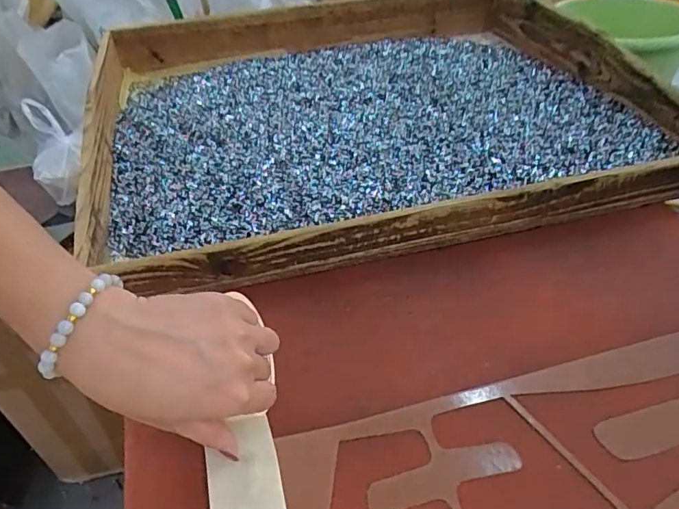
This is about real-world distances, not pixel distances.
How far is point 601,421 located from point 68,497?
3.550 ft

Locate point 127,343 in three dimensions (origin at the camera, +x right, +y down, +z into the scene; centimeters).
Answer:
(-11.3, 4.8, 26.5)

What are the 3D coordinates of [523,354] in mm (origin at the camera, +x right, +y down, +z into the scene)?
(155, 85, 425)

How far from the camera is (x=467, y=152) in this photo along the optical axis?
25.43 inches

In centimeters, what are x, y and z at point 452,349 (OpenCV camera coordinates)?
(9.6, 8.2, 42.9)

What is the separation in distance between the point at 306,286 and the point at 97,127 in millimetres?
344

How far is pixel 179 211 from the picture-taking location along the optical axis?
552mm

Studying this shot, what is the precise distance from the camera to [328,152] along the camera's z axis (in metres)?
0.654

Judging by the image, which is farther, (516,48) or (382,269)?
(516,48)

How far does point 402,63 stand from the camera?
88.5 cm

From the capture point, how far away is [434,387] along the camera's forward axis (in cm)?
40.1

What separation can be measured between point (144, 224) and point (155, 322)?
0.305 meters

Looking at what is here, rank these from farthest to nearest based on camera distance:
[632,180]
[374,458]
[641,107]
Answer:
[641,107] → [632,180] → [374,458]

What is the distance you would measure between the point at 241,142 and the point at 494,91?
0.389 meters

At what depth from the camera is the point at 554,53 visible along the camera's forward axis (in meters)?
0.850

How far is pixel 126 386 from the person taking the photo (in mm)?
266

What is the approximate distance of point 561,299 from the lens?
1.525ft

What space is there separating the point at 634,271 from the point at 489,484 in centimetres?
27.1

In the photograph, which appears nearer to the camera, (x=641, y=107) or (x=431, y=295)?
(x=431, y=295)

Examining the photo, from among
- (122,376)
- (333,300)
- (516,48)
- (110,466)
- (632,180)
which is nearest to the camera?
(122,376)

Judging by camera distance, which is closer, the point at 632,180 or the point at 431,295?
the point at 431,295

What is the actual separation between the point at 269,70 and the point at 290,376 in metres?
0.622

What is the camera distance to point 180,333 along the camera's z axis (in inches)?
10.94
